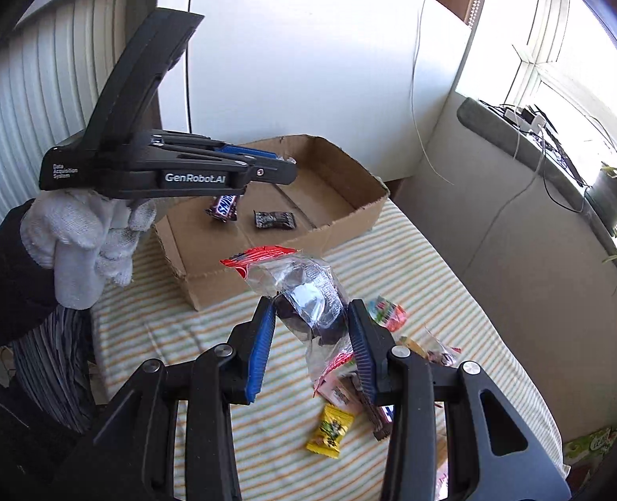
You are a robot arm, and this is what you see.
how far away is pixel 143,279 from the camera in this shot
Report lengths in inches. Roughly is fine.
~8 in

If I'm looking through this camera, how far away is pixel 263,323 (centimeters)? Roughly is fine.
~10 cm

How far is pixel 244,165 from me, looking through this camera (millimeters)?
~122 mm

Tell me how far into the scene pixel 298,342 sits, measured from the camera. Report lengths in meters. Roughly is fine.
~0.21 m

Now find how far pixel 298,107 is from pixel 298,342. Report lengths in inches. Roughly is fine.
~13 in

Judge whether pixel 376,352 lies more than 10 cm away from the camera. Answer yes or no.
no

